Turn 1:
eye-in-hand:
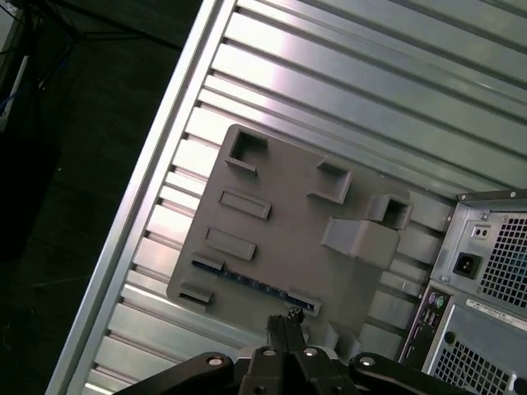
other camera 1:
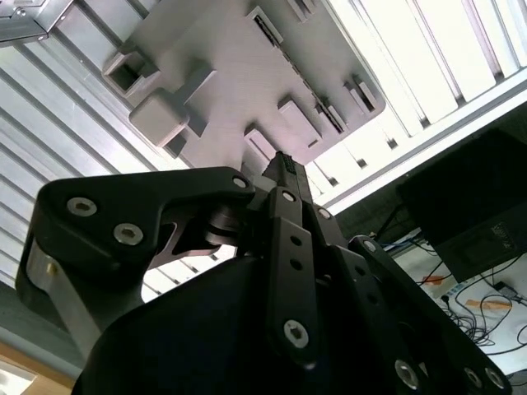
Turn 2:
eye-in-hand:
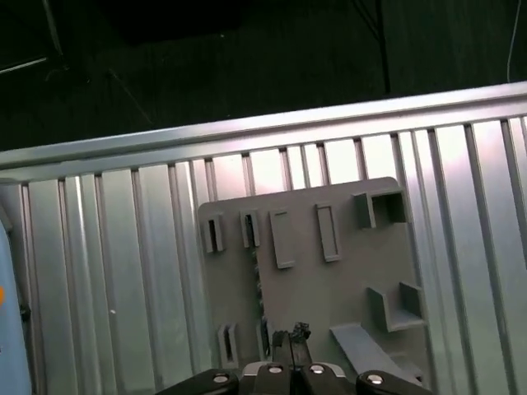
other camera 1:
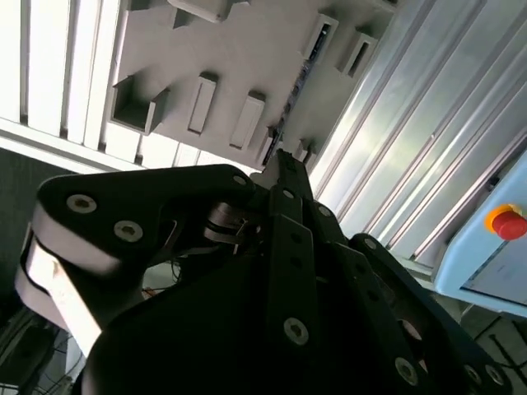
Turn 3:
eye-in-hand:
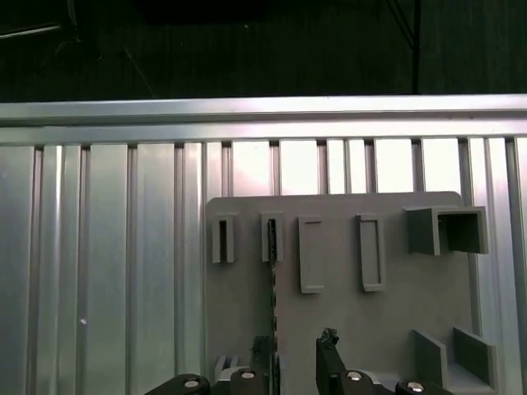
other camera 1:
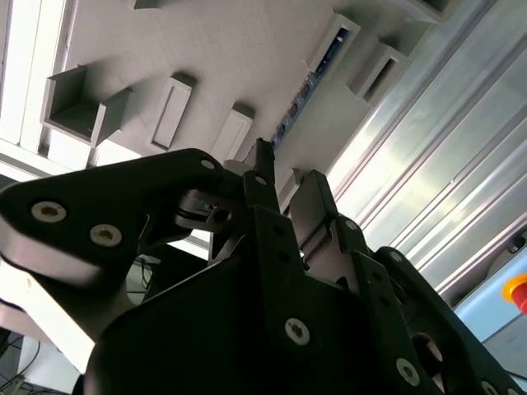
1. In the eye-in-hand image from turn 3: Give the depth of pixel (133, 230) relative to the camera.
10.4 in
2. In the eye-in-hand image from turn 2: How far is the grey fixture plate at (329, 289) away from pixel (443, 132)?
8.1 in
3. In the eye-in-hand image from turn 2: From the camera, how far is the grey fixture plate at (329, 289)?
13.0 in
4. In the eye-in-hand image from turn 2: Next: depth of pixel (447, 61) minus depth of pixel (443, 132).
32.2 in
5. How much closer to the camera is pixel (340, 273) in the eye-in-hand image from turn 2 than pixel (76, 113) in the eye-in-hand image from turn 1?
33.3 in
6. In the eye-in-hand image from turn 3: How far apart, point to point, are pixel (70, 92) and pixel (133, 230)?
41.3 in
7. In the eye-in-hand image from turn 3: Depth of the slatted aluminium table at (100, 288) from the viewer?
10.3 in
